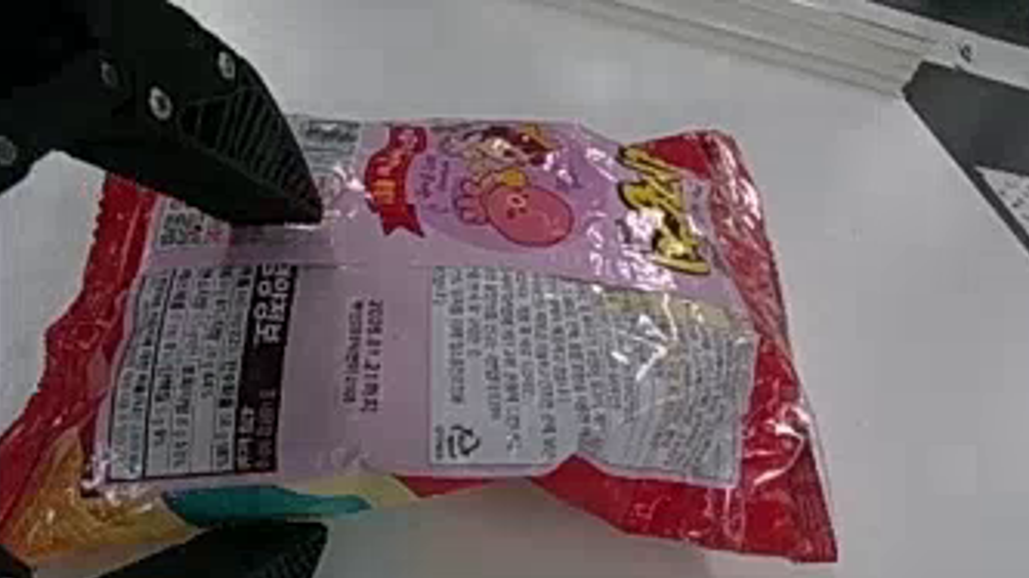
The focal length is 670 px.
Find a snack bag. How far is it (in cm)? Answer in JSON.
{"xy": [514, 323], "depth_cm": 17.7}
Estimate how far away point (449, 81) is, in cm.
36.2
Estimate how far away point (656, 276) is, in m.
0.20
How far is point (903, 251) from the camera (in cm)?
39.0
